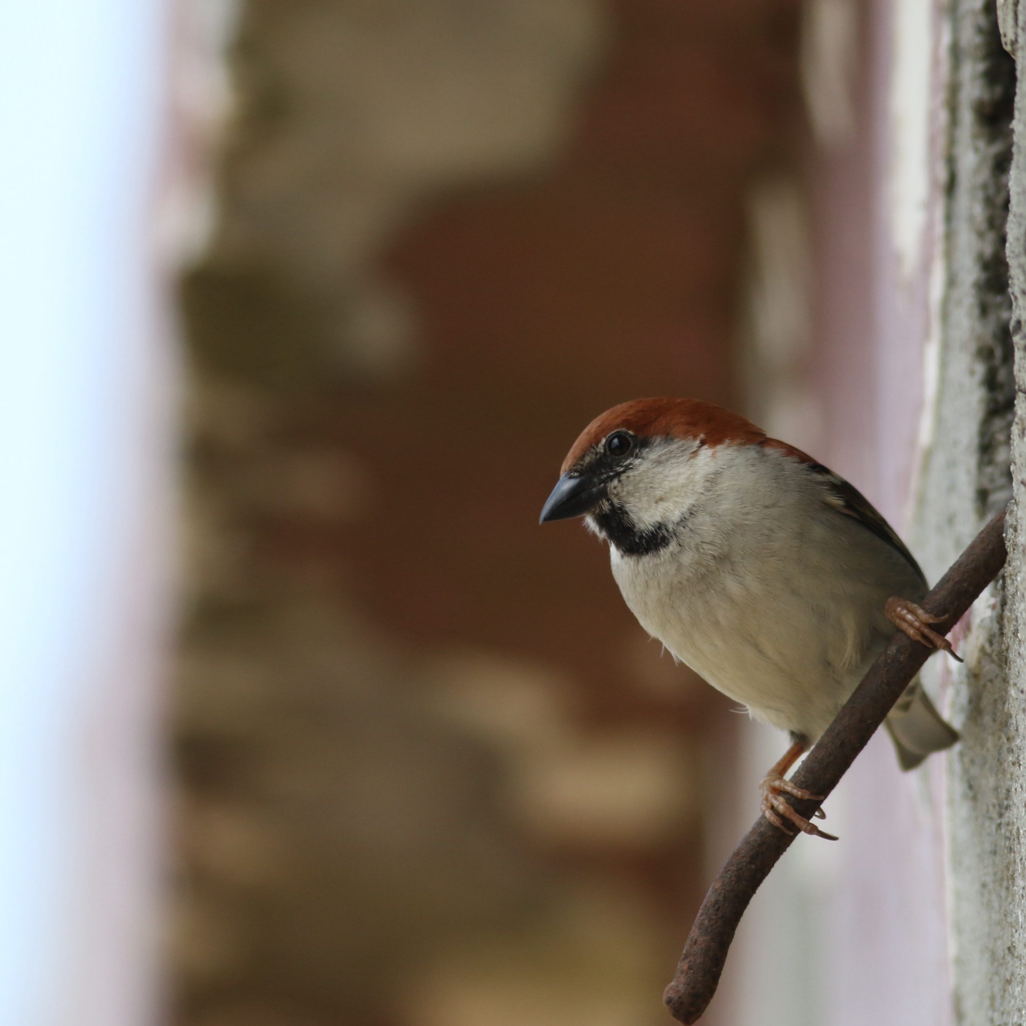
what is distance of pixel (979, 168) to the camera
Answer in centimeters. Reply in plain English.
Maybe 55.4 cm.
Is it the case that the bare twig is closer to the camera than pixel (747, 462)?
Yep
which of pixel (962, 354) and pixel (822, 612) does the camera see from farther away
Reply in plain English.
Pixel (822, 612) sits farther back.
